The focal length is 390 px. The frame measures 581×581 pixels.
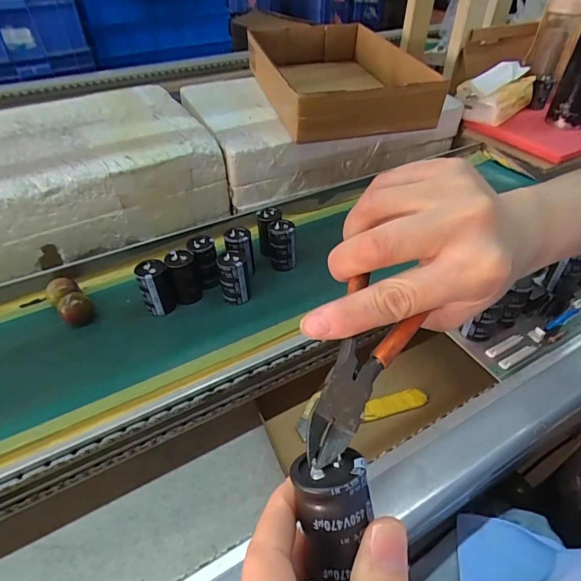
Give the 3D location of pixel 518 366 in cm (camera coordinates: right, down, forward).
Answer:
(20.8, 7.0, 35.4)

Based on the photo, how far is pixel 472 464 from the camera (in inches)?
11.09

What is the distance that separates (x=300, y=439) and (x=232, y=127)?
0.486m

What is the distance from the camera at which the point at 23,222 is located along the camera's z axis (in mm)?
492

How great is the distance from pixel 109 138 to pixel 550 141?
71.4 cm

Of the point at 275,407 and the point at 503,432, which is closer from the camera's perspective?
the point at 503,432

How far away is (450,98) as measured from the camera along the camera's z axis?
0.707m

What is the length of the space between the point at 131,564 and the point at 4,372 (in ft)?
0.656

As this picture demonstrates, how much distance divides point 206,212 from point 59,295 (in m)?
0.282

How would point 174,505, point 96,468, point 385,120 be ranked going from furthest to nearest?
point 385,120 > point 174,505 > point 96,468

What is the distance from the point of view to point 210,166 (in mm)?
580

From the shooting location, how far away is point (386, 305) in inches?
6.69

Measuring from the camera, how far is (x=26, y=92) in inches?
39.66

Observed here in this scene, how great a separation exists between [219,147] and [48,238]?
0.267 metres

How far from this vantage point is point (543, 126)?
0.706 m

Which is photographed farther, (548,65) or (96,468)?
(548,65)

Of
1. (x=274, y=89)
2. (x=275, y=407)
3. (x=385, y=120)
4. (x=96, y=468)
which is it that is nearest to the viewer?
(x=96, y=468)

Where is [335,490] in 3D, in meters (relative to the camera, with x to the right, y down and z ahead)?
(0.016, 0.071, 0.138)

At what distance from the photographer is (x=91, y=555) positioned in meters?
0.341

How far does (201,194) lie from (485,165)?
0.457 meters

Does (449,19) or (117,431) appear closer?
(117,431)

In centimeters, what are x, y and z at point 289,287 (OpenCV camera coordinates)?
(-0.1, -0.3, 43.0)

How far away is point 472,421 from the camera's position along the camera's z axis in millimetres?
307
